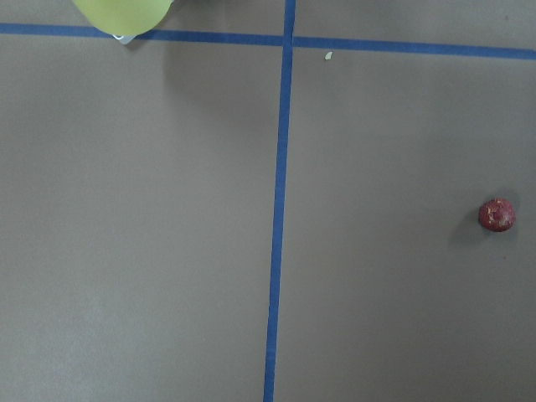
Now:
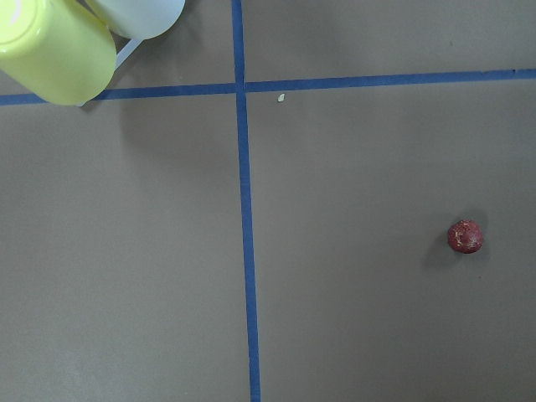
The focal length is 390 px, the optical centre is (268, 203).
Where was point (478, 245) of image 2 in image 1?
[510, 224]
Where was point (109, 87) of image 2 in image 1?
[157, 27]
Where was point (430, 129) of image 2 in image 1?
[475, 103]
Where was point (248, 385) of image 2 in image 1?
[264, 338]
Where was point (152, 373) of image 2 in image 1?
[173, 317]
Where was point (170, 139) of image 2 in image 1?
[212, 87]
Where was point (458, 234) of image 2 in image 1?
[491, 210]
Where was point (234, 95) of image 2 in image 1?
[280, 48]
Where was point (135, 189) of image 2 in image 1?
[172, 134]
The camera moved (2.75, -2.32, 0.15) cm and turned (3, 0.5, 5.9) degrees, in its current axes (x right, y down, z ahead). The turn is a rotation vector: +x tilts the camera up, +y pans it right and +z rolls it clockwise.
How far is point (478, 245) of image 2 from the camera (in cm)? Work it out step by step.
In image 1: (510, 224)
Lens distortion: small
With the camera's turn undone = (510, 224) rotated by (-3, -0.5, -5.9) degrees = (508, 220)
Shift in x = 508 − 478 = 30 px
Pixels from centre = 508 − 268 = 240 px
Depth = (focal length × move right − pixels from centre × move ahead) ÷ shift = (390 × 2.75 − 240 × 0.15) ÷ 30 = (1072.5 − 36) ÷ 30 = 1036.5 ÷ 30 = 34.5 cm
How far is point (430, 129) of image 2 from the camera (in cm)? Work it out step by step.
In image 1: (475, 103)
Lens distortion: small
With the camera's turn undone = (475, 103) rotated by (-3, -0.5, -5.9) degrees = (458, 105)
Shift in x = 458 − 430 = 28 px
Pixels from centre = 458 − 268 = 190 px
Depth = (focal length × move right − pixels from centre × move ahead) ÷ shift = (390 × 2.75 − 190 × 0.15) ÷ 28 = (1072.5 − 28.5) ÷ 28 = 1044 ÷ 28 = 37.3 cm
